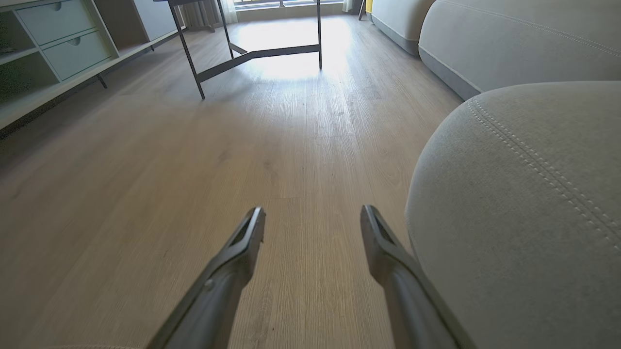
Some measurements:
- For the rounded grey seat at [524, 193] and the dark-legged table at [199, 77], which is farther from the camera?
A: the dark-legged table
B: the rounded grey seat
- A
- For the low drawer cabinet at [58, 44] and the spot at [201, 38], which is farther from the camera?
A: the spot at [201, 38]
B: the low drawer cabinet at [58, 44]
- A
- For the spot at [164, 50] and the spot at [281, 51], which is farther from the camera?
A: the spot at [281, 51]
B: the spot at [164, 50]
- B
